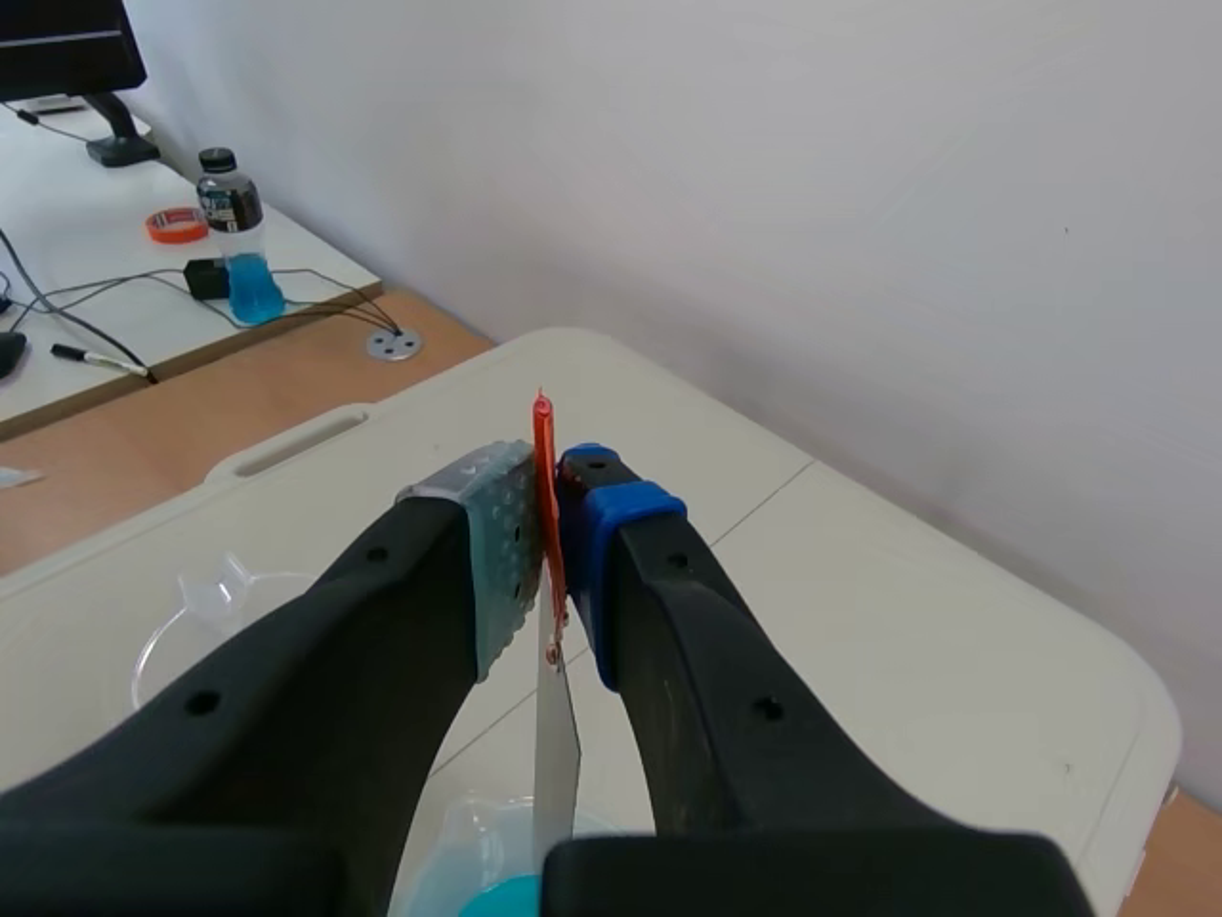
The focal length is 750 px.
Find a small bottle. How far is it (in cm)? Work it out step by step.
Position in the image: (231, 205)
Endpoints: (214, 147), (265, 319)
Size in the image = sqrt((265 - 214)^2 + (319 - 147)^2) = 179 px
Physical size ≈ 22.5 cm
Distance = focal length * physical size / size in the image = 750 * 22.5 / 179 = 94.3 cm
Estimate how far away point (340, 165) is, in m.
1.087
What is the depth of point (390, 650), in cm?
8.3
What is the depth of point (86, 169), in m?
1.348
